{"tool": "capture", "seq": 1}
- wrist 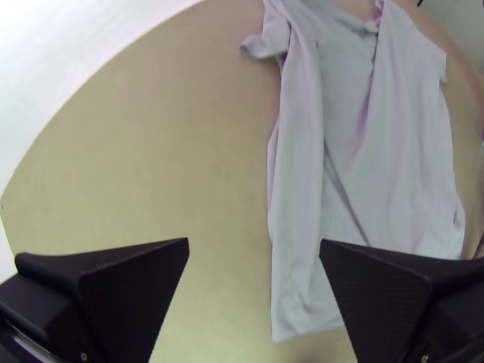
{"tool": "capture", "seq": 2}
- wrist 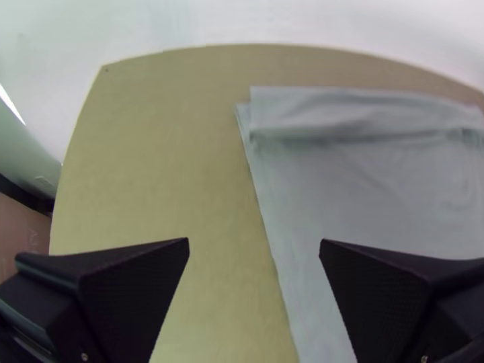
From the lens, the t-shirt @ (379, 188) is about 288 mm away.
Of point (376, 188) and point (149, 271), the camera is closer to point (149, 271).
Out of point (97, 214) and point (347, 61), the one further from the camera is point (347, 61).
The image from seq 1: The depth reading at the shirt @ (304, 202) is 291 mm.
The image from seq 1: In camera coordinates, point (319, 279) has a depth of 271 mm.
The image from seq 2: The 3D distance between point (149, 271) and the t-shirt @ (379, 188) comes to 312 mm.
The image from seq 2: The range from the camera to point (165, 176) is 297 mm.
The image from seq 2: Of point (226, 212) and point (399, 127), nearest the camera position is point (226, 212).
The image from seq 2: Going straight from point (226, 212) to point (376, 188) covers 209 mm.
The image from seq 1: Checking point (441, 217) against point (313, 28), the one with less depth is point (441, 217).
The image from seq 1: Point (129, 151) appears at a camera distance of 308 mm.
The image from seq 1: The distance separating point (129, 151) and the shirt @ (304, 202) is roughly 254 mm.
